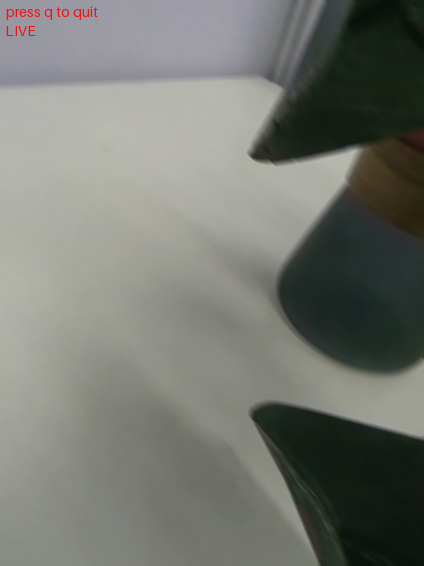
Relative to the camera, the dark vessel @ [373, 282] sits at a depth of 19.4 centimeters.
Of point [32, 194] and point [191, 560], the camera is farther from point [32, 194].
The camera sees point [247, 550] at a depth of 13.5 centimeters.
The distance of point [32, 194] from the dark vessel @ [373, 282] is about 20.1 centimeters.
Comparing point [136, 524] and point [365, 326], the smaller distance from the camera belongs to point [136, 524].
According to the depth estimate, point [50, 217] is 24.2 centimeters from the camera.
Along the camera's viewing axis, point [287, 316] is 22.9 centimeters out.
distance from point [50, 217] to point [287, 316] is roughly 14.5 centimeters
